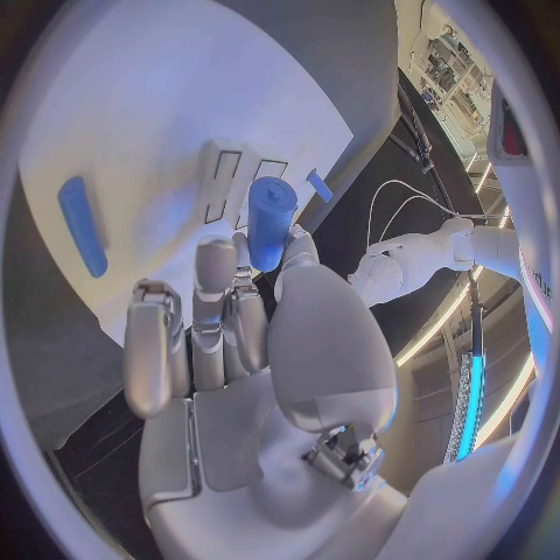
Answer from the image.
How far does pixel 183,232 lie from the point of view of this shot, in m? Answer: 0.121 metres
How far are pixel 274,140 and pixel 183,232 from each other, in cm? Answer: 10.3 centimetres
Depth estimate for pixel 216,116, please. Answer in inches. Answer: 2.8 inches
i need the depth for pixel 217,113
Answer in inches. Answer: 2.8 inches
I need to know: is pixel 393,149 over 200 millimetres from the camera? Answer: Yes
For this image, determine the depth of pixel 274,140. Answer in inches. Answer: 4.8 inches
